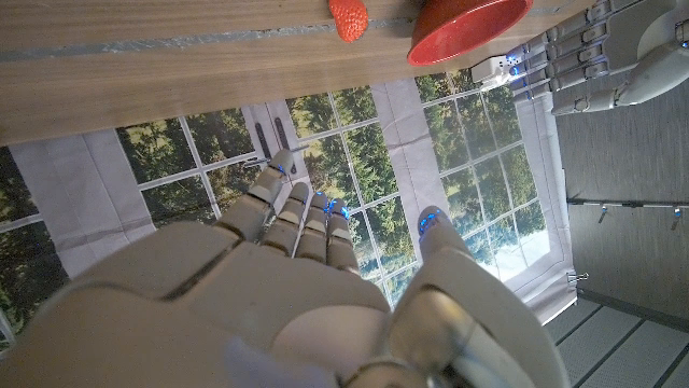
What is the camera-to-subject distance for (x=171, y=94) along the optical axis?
384 mm

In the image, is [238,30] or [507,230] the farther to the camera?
[507,230]

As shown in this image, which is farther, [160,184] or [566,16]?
[566,16]

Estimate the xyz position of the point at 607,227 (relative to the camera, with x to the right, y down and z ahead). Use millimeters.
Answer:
(1641, 148, 1526)

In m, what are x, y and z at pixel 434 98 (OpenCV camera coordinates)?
(0.252, -0.281, 0.705)

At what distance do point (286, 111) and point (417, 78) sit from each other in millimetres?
383

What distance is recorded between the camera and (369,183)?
64.3 centimetres

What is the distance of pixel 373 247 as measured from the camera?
0.652 m

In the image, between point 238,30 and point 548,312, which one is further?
point 548,312

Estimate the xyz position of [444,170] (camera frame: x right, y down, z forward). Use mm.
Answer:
(286, -88, 720)

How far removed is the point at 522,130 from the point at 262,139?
2.784ft

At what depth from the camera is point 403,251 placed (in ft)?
2.239

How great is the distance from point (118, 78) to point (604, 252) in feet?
7.801

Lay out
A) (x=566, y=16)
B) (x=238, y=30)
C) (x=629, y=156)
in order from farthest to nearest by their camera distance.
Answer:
(x=629, y=156), (x=566, y=16), (x=238, y=30)

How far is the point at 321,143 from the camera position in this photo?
59.5 cm

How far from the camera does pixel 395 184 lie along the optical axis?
668mm

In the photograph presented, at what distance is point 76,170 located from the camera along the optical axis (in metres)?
0.444

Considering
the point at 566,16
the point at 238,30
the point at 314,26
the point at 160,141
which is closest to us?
the point at 238,30

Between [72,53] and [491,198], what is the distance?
0.925 meters

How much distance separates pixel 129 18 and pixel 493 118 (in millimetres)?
885

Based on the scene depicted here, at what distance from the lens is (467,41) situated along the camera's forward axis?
394 mm

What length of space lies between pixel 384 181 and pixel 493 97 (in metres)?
0.477

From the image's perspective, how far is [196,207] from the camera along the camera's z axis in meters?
0.511
